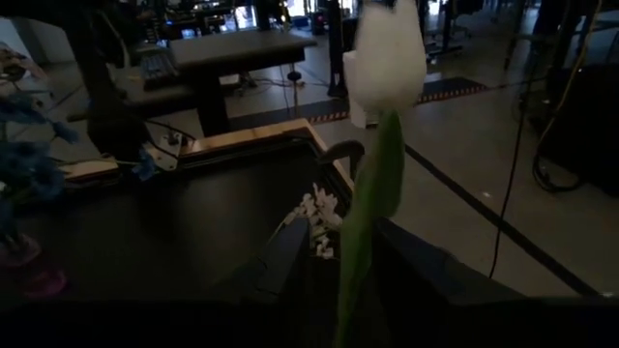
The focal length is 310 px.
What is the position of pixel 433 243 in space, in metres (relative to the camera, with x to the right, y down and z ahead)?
(0.596, 0.334, 1.530)

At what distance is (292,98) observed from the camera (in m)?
3.541

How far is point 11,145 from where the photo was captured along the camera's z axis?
0.903 ft

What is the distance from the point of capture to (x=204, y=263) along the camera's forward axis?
43.8cm

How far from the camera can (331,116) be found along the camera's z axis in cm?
300.3

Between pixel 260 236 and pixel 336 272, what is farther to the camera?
pixel 260 236

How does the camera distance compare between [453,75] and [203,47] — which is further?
[453,75]

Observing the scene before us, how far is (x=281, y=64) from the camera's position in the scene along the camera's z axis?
104.2cm

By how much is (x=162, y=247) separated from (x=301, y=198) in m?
0.230

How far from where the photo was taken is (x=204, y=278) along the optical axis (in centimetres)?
41.4

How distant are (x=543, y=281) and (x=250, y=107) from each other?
9.444 feet

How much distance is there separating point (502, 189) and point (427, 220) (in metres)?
0.551

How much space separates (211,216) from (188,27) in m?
3.543

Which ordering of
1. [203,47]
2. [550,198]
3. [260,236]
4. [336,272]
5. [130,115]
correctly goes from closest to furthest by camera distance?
[336,272]
[260,236]
[130,115]
[203,47]
[550,198]

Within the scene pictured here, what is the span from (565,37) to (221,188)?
304.5cm

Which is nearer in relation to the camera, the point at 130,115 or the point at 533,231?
the point at 130,115

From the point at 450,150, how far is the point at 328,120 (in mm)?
1115

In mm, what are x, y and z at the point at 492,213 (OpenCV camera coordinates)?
(969, 205, 1671)

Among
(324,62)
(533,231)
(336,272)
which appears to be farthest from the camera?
(324,62)

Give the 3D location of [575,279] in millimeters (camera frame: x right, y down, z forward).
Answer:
(1086, 432, 1277)

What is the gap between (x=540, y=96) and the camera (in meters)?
2.665

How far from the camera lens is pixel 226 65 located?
0.970 metres

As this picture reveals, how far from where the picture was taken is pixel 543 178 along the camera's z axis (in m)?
1.821
